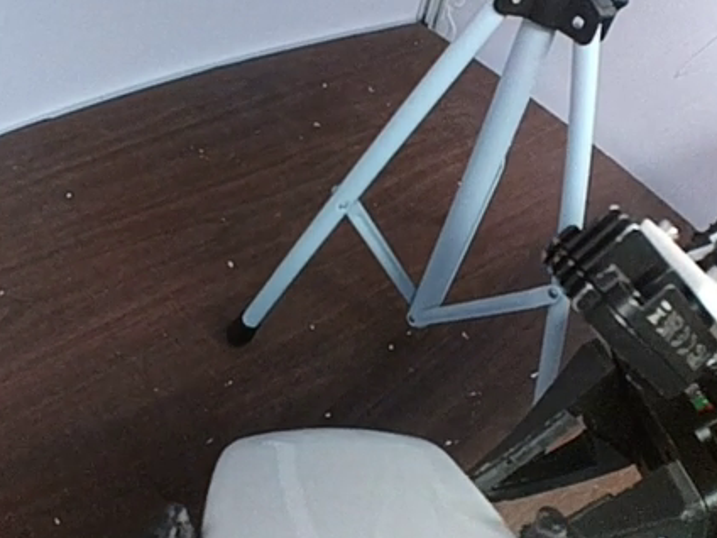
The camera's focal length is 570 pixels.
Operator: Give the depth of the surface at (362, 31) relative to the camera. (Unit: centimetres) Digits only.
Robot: 80.4
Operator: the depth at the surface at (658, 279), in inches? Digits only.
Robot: 4.7
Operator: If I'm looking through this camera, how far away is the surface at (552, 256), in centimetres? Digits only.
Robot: 14.5
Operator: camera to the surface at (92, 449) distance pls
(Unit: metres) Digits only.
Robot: 0.350
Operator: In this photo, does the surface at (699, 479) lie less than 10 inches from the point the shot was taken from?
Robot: yes
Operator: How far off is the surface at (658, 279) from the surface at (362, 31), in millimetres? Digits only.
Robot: 776
